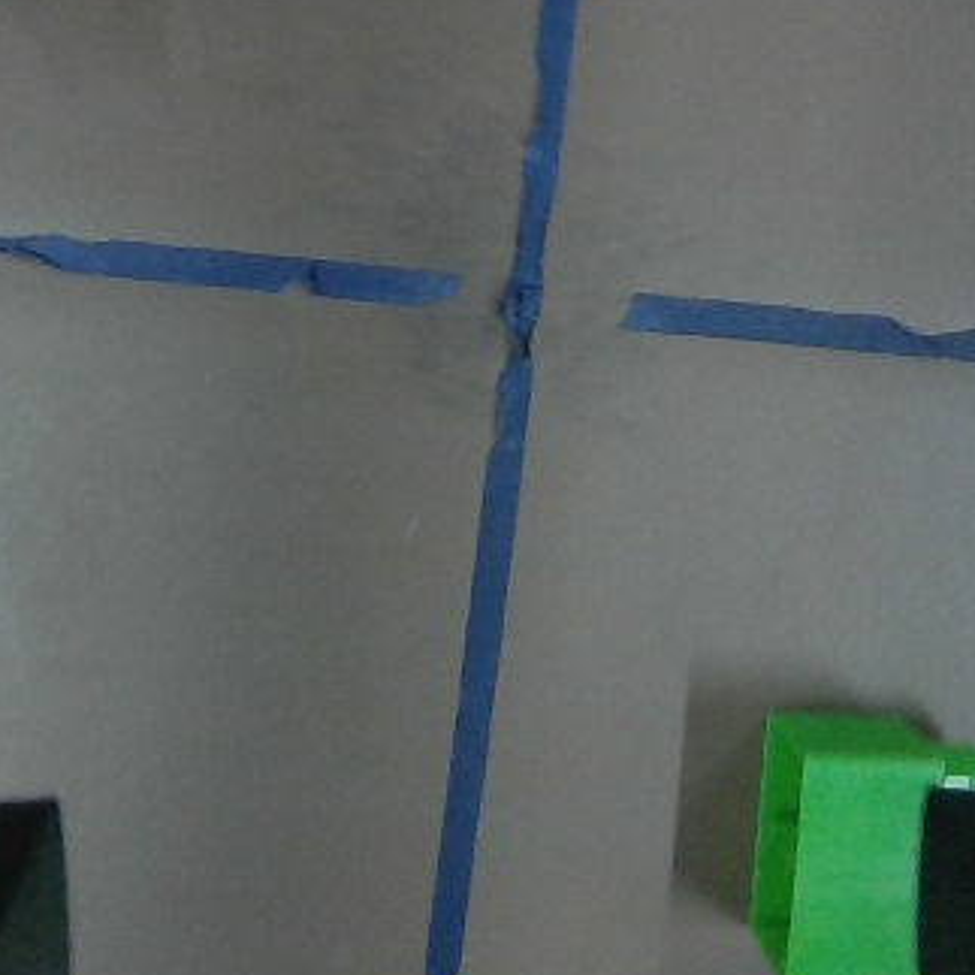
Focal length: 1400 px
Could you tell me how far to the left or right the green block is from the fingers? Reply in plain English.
Roughly 0.106 m right.
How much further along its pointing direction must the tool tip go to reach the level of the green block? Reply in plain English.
The green block is 0.191 m ahead.
